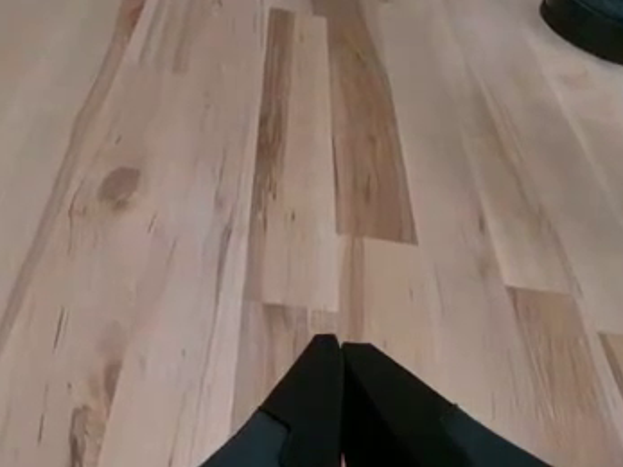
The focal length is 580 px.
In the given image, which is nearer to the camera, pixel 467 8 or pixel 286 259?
pixel 286 259

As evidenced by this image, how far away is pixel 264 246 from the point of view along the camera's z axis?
0.278 m

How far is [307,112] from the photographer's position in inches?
14.26

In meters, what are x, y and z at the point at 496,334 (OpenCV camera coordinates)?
(0.085, 0.047, 0.272)

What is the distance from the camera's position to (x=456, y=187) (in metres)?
0.343

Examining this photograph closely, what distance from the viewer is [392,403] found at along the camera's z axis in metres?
0.076

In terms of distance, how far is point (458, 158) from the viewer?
0.363m

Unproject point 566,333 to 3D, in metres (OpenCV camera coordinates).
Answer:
(0.122, 0.048, 0.283)

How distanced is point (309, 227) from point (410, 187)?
0.237 feet

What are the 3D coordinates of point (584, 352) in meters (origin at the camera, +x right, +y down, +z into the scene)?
(0.128, 0.056, 0.277)

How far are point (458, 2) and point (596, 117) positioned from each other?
167 mm

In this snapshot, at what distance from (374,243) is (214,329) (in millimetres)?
98

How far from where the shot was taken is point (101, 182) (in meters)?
0.282

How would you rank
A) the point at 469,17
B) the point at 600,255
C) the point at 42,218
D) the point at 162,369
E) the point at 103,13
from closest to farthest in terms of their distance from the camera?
the point at 162,369 → the point at 42,218 → the point at 600,255 → the point at 103,13 → the point at 469,17

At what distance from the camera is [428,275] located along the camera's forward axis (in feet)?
0.946

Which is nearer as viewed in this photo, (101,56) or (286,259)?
(286,259)

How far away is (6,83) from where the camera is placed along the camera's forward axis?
0.318 meters

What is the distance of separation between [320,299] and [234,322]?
0.042 m

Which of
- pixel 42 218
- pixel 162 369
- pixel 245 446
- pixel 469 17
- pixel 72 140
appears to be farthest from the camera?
pixel 469 17

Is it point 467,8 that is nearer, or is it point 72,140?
point 72,140

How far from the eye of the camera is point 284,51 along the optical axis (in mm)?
405

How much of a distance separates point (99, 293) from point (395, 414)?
0.634ft

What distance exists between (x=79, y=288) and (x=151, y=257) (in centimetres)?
3.4
